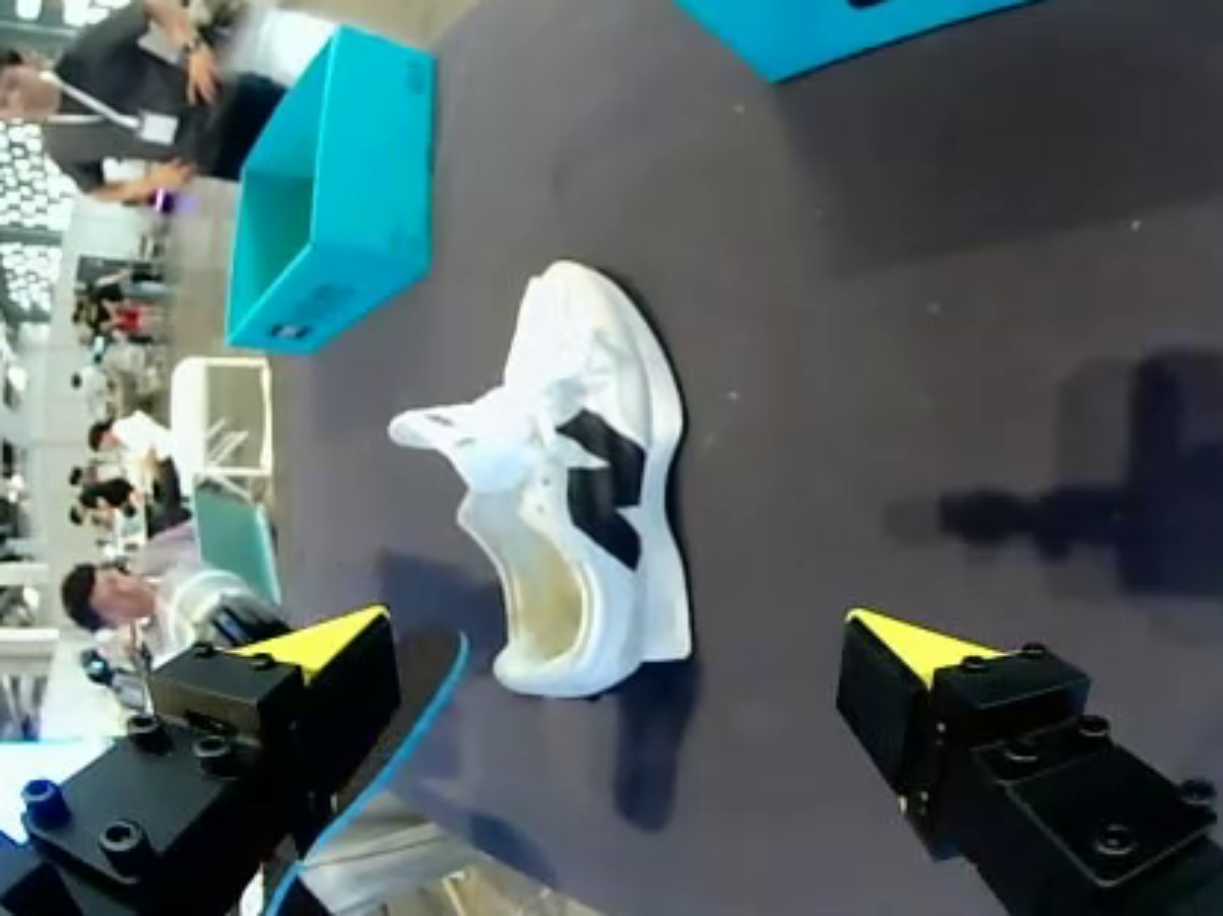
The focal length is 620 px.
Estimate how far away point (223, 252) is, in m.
4.607
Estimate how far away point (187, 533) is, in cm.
169.5
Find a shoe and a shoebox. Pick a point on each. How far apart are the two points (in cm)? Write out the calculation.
Shoe: pixel (562, 453), depth ≈ 36.3 cm
Shoebox: pixel (332, 184), depth ≈ 54.5 cm
Offset across the image ≈ 35.0 cm
Depth offset = 54.5 − 36.3 = 18.2 cm
Distance = √(offset across the image² + depth offset²) = √(35.0² + 18.2²) = 39.4 cm
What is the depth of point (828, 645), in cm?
32.8
